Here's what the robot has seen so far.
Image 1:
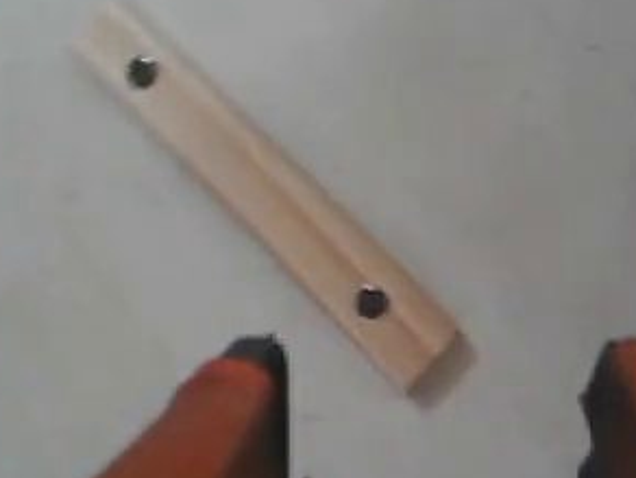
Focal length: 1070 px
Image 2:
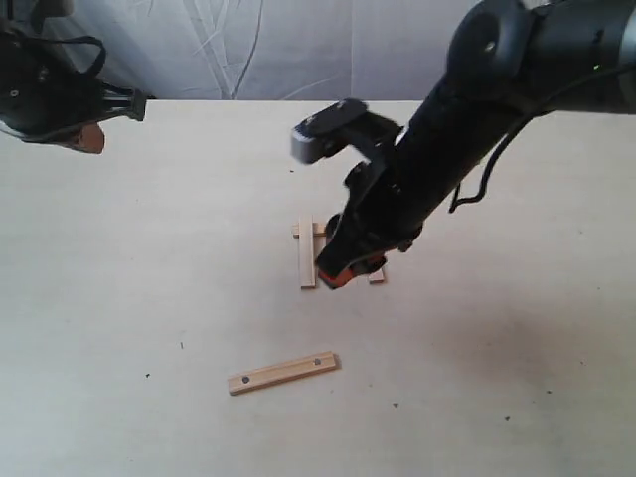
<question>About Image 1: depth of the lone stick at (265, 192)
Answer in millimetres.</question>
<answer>246 mm</answer>
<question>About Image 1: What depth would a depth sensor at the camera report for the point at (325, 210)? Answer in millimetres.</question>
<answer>244 mm</answer>
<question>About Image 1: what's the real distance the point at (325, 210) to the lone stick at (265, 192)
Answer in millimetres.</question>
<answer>14 mm</answer>
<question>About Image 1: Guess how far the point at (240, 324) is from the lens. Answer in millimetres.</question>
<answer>255 mm</answer>
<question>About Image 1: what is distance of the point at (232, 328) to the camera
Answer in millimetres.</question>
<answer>255 mm</answer>
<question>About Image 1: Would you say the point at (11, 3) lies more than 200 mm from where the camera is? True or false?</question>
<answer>true</answer>
